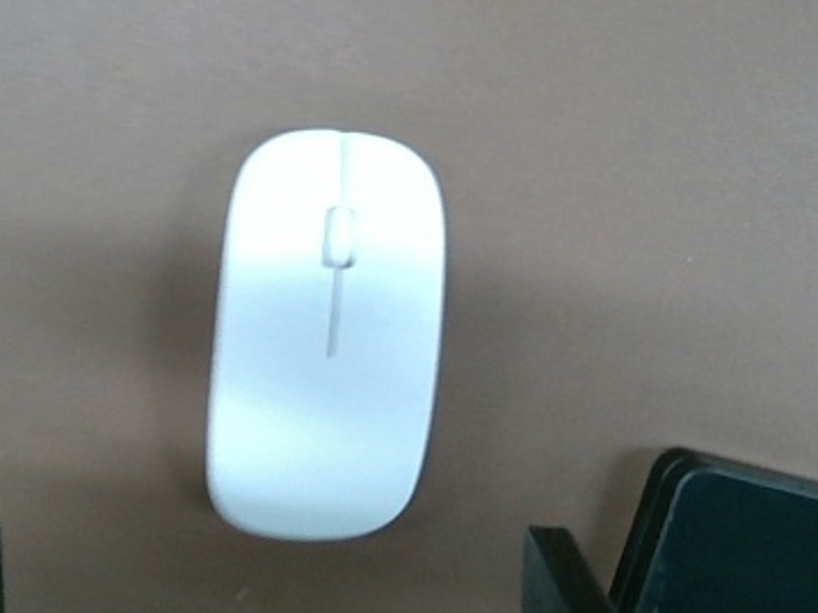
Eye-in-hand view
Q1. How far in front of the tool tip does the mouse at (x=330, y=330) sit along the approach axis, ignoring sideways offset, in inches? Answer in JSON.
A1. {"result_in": 3.0}

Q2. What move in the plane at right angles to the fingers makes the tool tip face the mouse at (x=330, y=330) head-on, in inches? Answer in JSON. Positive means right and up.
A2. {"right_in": 0.5, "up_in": 0.9}

